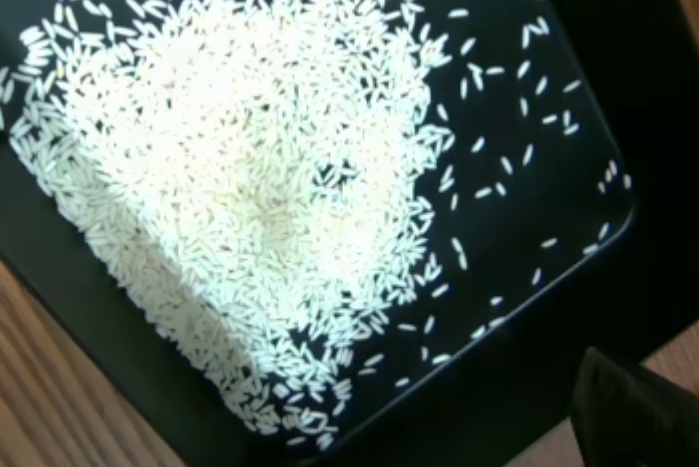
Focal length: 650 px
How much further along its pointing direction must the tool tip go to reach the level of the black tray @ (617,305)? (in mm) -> 107 millimetres
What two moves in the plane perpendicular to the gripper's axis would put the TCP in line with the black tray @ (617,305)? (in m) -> 0.123 metres to the right, 0.074 metres down
